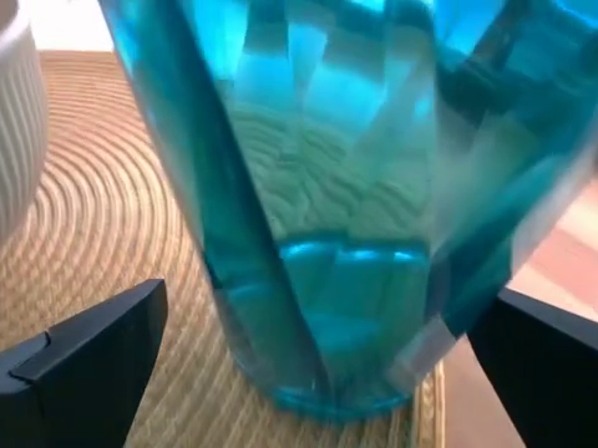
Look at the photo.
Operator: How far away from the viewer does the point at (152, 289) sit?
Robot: 96 millimetres.
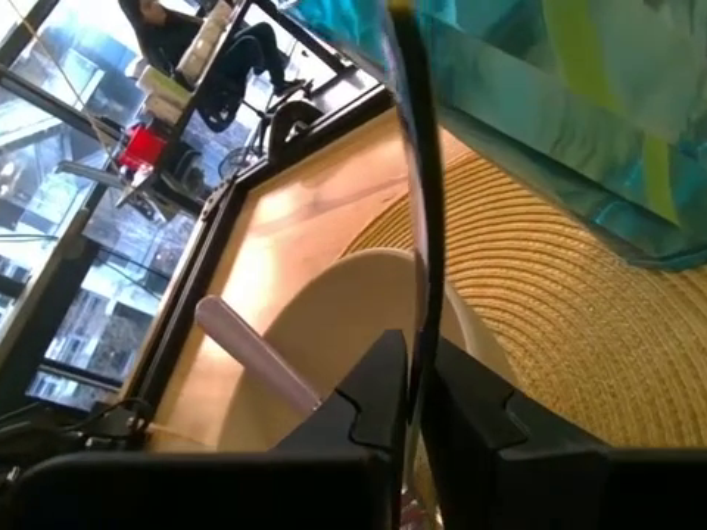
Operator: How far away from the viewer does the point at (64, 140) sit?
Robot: 3179 millimetres.
